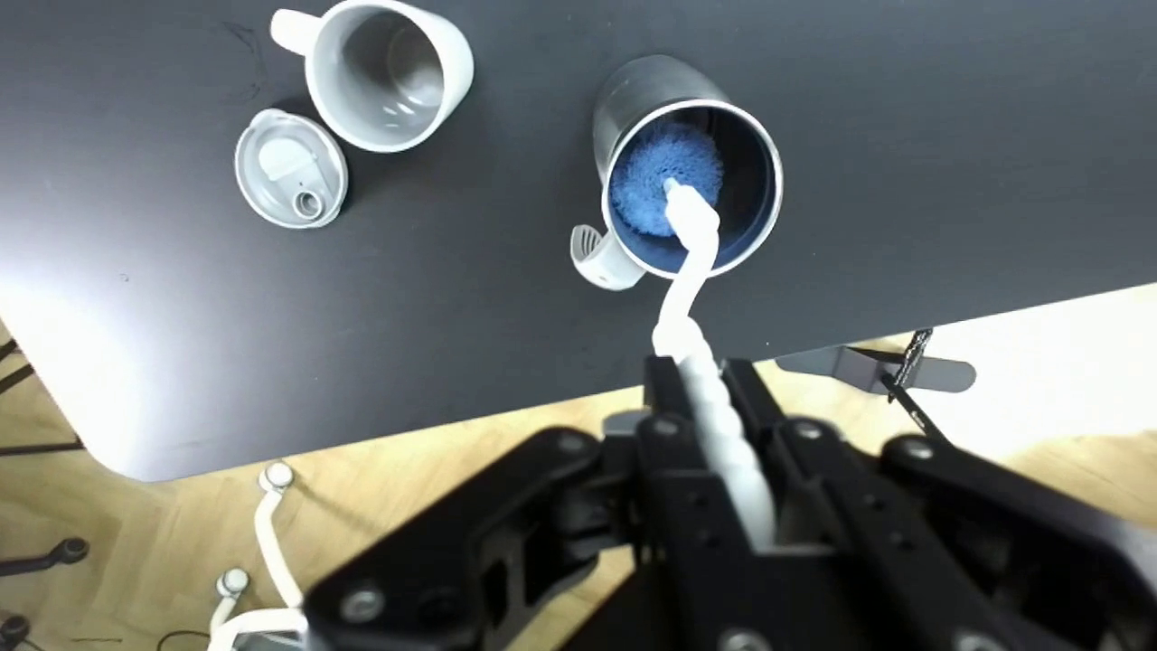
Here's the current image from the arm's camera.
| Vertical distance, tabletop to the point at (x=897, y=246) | 0 mm |
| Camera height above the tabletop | 543 mm |
